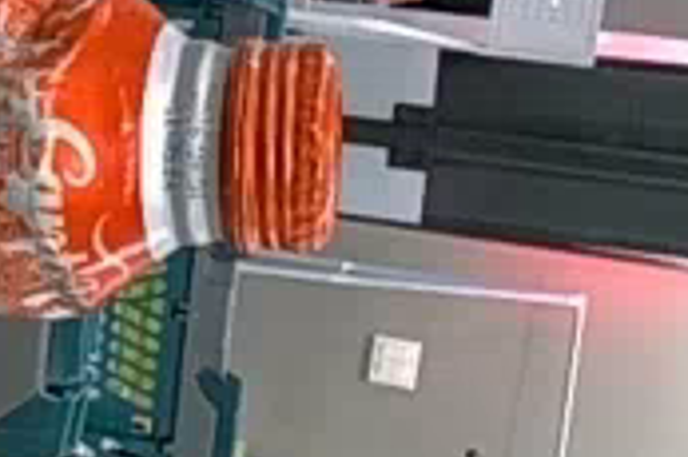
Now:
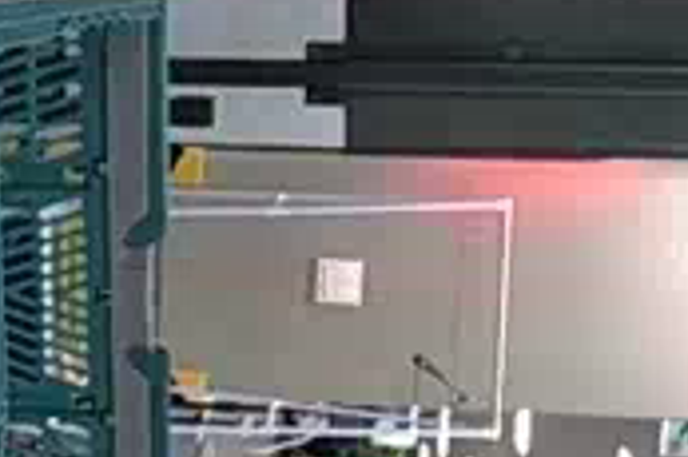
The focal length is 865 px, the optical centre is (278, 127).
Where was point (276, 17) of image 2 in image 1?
[364, 74]
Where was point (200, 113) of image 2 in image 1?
hidden
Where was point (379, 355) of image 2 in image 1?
[428, 446]
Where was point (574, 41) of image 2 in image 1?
[676, 131]
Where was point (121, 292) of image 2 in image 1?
[199, 309]
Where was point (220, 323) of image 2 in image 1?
[266, 391]
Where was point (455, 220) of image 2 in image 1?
[525, 312]
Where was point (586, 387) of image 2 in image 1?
out of view
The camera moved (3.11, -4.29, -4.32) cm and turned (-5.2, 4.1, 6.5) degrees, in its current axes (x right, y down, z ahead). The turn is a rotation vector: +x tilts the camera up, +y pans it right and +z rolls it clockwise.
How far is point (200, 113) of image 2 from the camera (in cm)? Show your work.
In image 1: hidden, so can't triangulate
Depth by eye ≈ 184.7 cm
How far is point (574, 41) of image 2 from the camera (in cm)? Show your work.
In image 1: (676, 131)
Lens distortion: small
With the camera's turn undone = (676, 131) rotated by (5.2, -4.1, -6.5) degrees = (599, 13)
Parallax in y = 13 - 41 = -28 px
Pixels from centre = 13 - 127 = -114 px
Depth = (focal length · move down - pixels from centre · move ahead) / parallax = (865 · (-4.29) - (-114) · (-4.32)) / (-28) = (-3710.85 - 492.48) / (-28) = -4203.33 / (-28) = 150.1 cm
